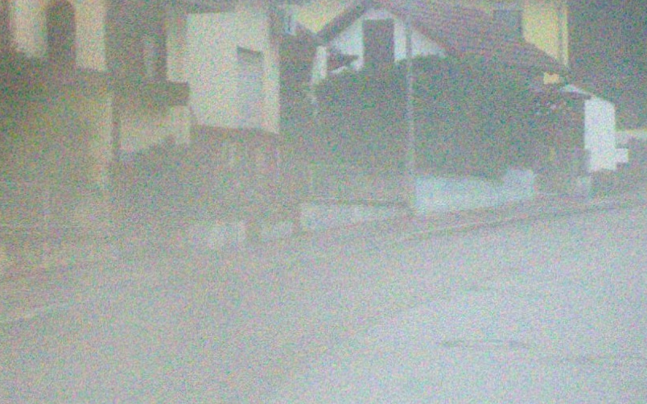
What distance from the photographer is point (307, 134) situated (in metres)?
51.9

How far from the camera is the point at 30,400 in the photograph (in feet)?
57.8

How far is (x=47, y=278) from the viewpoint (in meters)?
31.5

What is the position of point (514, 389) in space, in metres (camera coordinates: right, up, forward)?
(1.28, -1.25, 18.46)

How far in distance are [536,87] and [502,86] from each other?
315cm

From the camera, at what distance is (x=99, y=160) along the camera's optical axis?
115 ft

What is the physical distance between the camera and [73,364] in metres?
21.0

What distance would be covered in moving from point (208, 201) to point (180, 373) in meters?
20.5

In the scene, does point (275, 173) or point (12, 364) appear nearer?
point (12, 364)

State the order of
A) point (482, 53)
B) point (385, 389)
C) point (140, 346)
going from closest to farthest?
point (385, 389) < point (140, 346) < point (482, 53)

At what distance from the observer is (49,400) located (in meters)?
17.2

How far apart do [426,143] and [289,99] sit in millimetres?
2713

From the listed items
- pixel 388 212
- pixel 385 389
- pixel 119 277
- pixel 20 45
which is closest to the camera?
pixel 385 389

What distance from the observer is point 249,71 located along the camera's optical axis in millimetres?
48895

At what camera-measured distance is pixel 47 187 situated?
3289 centimetres

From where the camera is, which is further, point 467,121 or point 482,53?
point 482,53

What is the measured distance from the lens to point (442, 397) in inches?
674

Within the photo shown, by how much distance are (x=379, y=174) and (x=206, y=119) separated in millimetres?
9418

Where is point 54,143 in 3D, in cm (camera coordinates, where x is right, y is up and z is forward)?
(-323, 69, 3326)

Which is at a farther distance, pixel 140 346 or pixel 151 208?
pixel 151 208

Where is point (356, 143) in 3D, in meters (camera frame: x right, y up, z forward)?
(0.61, 1.09, 51.76)

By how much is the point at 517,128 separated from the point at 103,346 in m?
35.7

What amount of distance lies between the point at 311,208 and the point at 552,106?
15.8 metres
